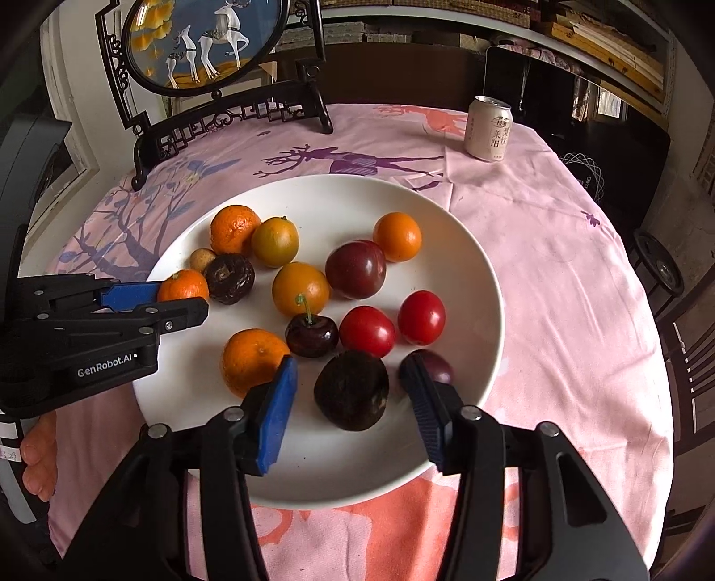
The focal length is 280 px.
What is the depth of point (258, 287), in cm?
20.0
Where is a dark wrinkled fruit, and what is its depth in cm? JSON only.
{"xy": [351, 389], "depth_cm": 11.1}
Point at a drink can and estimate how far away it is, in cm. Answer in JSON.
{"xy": [489, 130], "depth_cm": 28.9}
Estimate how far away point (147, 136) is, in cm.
35.0
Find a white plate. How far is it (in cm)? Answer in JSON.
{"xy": [335, 197], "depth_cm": 24.0}
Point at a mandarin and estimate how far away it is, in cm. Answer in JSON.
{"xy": [183, 286], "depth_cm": 15.2}
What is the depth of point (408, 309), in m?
0.154
